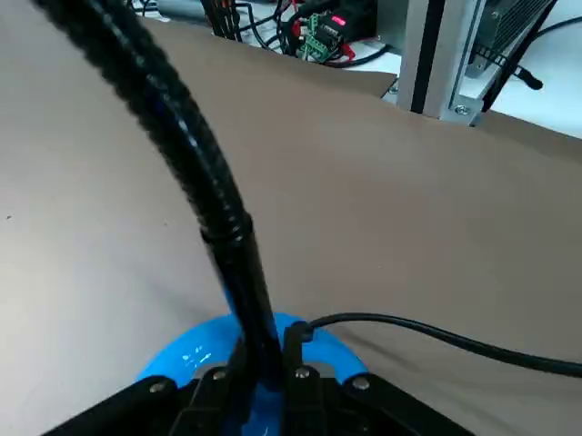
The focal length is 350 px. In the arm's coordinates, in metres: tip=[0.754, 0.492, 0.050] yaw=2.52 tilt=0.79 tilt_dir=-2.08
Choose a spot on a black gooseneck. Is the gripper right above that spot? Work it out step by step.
Black gooseneck: at (186, 163)
Where the gripper would land: (272, 342)
Gap right in the image: about 0.004 m
Gap up in the image: about -0.007 m, after correcting for the viewing angle (in raw pixels, the point is above the landing spot)
Image right, in the arm's axes = (cos(yaw), sin(yaw)) = (cos(2.52), sin(2.52)) = (-0.813, 0.582)
Image up, in the arm's axes = (-sin(yaw), cos(yaw)) = (-0.582, -0.813)
Move = gap right * image right + gap up * image up = 0.004 * (-0.813, 0.582) + (-0.007) * (-0.582, -0.813) = (0.001, 0.008) m
New position = tip + move = (0.754, 0.492) + (0.001, 0.008) = (0.755, 0.500) m
Distance to move = sqrt(0.001^2 + 0.008^2) = 0.008 m
Lined up (within 0.02 m)? 0.008 < 0.02, so yes
